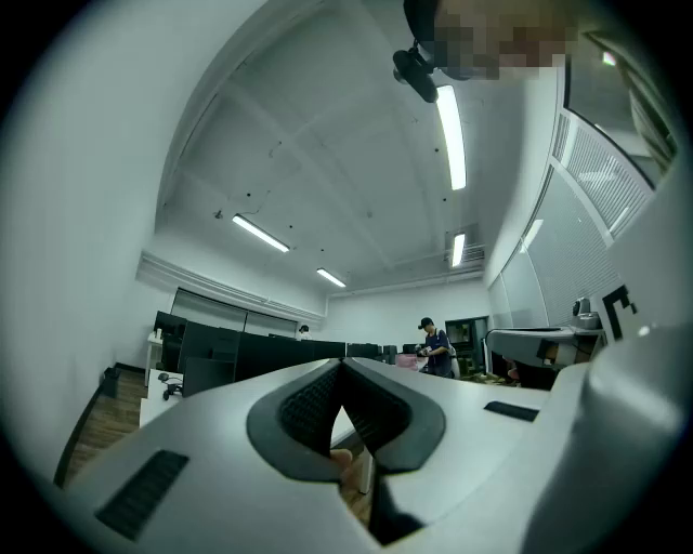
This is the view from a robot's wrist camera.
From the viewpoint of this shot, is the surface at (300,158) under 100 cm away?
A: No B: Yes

A: No

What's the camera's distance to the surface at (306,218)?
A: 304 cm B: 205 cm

A: 304 cm

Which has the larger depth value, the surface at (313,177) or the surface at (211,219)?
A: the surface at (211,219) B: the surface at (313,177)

A: the surface at (211,219)

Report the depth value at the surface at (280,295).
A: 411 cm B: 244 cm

A: 411 cm

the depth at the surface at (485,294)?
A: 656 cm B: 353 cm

B: 353 cm

